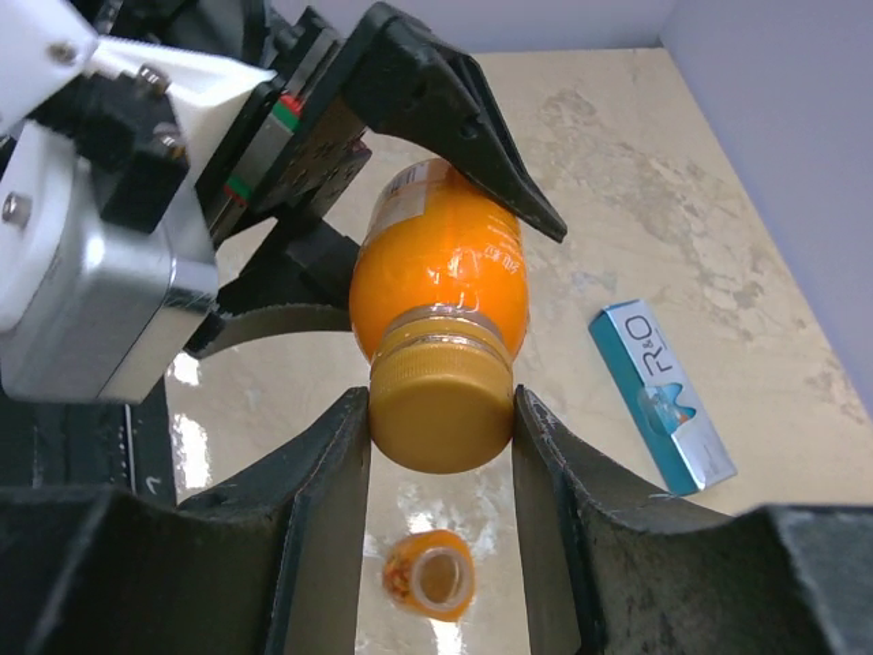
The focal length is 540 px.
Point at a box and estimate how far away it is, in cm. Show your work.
Location: (664, 405)
Edges: (615, 306), (706, 487)
Apparent size = sqrt((706 - 615)^2 + (487 - 306)^2) = 203 px
True size ≈ 18.6 cm
Distance from the camera = focal length * true size / apparent size = 540 * 18.6 / 203 = 49.5 cm
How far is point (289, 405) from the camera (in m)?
0.476
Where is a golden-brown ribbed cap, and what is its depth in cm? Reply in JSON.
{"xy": [441, 375], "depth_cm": 13.1}
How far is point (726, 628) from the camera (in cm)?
3.7
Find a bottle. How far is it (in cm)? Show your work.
Location: (438, 296)
Edges: (351, 315), (527, 315)
Apparent size = 527 - 351 = 176 px
True size ≈ 5.6 cm
Distance from the camera = focal length * true size / apparent size = 540 * 5.6 / 176 = 17.2 cm
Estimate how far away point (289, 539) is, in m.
0.061
